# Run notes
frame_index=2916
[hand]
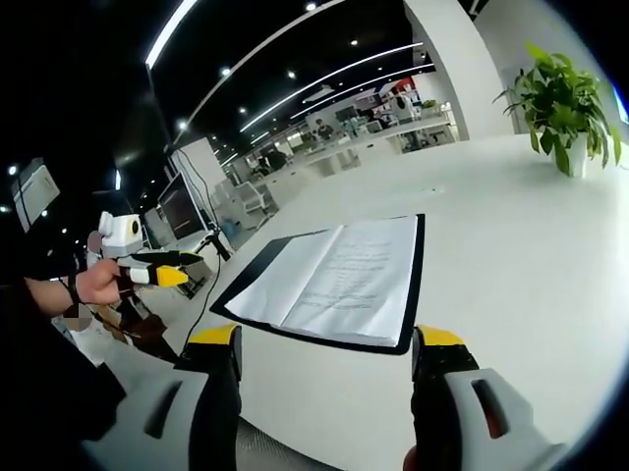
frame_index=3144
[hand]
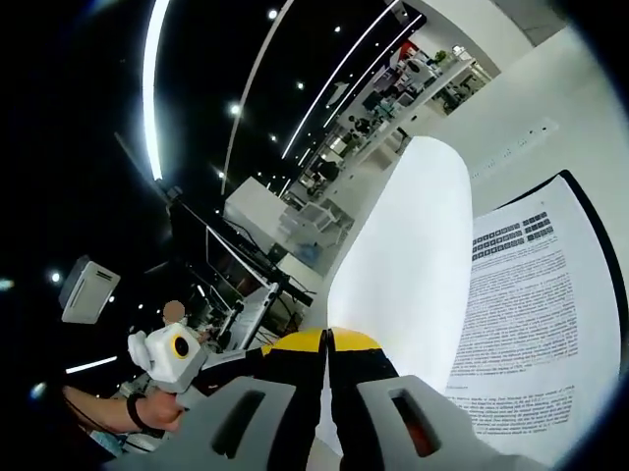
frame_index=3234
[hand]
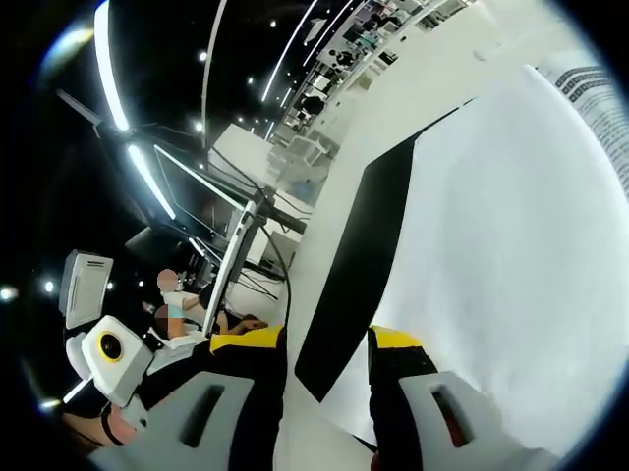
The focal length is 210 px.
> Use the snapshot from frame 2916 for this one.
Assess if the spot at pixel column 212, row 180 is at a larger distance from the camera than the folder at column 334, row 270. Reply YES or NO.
YES
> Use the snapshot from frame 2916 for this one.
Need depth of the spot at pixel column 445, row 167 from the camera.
597 millimeters
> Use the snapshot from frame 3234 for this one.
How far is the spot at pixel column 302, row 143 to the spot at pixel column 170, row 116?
2290 millimeters
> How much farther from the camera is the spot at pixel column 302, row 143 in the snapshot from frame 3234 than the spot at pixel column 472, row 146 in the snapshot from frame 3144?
2504 millimeters
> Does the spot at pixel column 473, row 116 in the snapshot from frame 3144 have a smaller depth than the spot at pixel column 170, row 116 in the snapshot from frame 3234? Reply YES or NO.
YES
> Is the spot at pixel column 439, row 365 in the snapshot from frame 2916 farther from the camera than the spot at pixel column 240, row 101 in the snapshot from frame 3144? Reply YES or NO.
NO
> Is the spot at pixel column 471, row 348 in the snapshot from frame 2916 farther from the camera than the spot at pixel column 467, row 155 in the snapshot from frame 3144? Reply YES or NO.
NO
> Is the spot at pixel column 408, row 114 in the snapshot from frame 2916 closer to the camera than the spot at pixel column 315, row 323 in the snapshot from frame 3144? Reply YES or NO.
NO
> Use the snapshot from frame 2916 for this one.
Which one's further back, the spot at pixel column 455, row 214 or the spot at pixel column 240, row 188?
The spot at pixel column 240, row 188
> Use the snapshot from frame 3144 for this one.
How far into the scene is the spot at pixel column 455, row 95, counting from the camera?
2602 millimeters
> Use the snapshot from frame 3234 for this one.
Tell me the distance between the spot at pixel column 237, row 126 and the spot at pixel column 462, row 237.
5223 millimeters
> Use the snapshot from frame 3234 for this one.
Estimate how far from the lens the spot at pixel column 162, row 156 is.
301 millimeters
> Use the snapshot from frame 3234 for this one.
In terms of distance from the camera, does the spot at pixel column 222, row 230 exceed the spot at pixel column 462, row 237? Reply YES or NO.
YES
